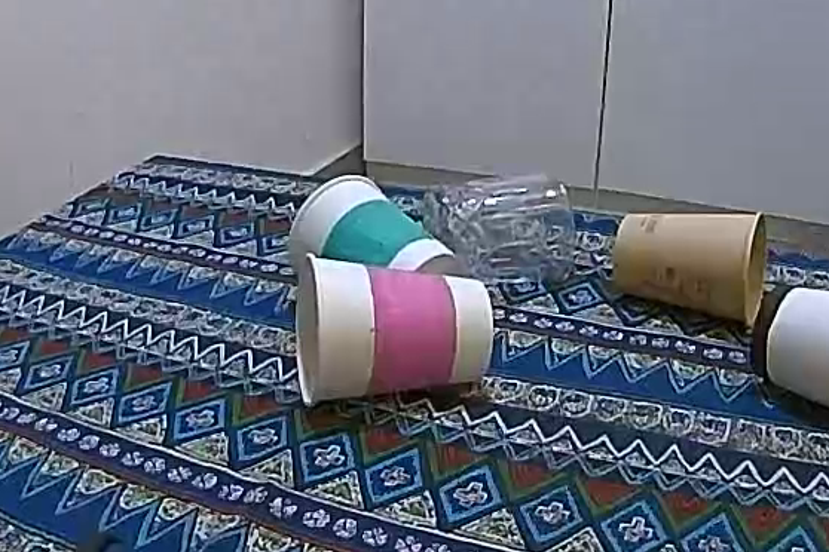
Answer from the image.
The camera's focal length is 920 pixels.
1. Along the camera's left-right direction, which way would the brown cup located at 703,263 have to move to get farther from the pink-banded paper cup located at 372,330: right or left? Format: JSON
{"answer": "right"}
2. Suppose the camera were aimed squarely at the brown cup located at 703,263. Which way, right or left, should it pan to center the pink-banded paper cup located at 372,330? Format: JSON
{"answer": "left"}
